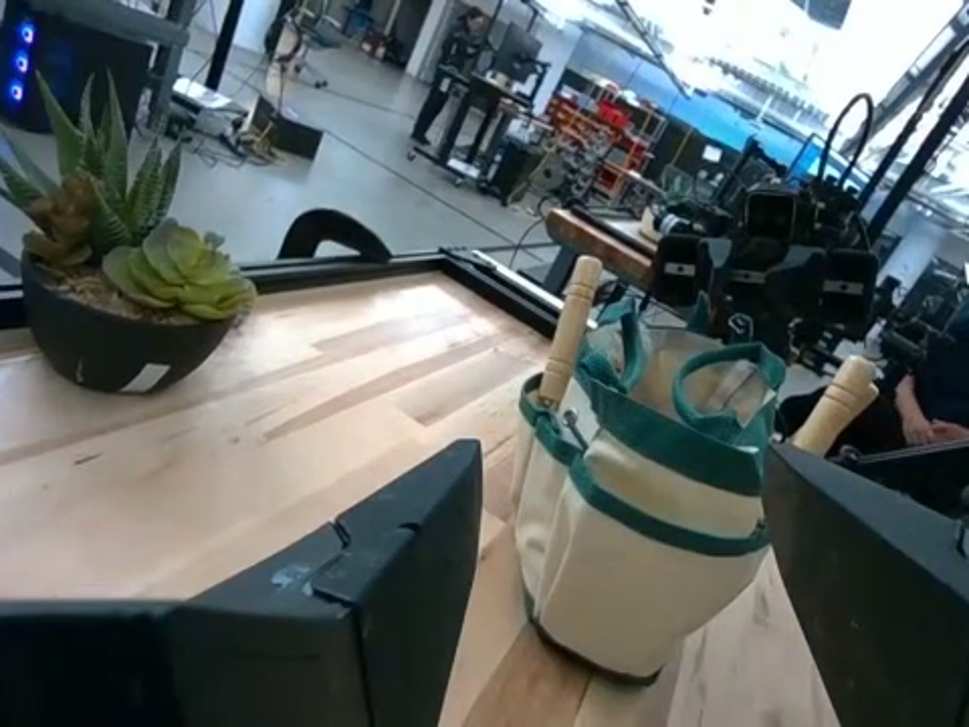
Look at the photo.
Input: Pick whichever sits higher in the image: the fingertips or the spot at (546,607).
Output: the fingertips
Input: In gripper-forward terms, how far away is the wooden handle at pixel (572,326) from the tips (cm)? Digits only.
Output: 27.6
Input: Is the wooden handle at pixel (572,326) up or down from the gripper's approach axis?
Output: down
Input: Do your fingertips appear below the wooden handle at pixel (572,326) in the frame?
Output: yes
